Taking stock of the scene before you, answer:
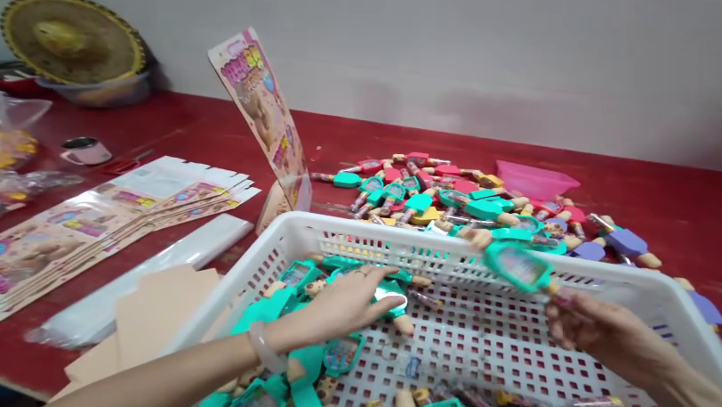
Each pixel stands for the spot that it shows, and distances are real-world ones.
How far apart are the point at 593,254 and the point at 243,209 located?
84.4cm

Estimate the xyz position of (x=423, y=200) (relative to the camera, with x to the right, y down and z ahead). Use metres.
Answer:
(0.150, -0.009, 0.659)

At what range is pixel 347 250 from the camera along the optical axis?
527 mm

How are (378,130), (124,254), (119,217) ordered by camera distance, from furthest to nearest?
1. (378,130)
2. (119,217)
3. (124,254)

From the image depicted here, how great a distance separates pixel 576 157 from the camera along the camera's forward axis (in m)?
0.979

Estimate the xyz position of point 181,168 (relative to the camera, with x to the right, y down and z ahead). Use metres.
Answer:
(-0.509, -0.133, 0.849)

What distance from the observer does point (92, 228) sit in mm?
682

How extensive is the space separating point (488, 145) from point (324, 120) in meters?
0.654

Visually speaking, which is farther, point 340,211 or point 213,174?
point 213,174

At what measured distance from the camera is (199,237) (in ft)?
2.108

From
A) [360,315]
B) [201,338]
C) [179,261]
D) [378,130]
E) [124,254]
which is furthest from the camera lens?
[378,130]

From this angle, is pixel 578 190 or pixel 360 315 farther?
pixel 578 190

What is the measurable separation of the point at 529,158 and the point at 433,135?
0.368 m

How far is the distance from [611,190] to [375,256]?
831 millimetres

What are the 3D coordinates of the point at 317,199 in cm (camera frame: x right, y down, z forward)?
(-11.7, -1.3, 78.6)

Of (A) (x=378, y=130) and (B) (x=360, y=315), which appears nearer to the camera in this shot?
(B) (x=360, y=315)

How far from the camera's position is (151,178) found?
0.815 m

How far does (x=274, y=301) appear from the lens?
0.424 meters

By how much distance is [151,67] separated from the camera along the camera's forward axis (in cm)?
121.7

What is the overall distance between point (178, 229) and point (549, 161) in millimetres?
1147

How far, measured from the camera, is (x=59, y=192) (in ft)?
2.613

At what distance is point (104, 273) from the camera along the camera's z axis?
61.2 cm

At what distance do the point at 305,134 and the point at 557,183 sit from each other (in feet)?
2.804
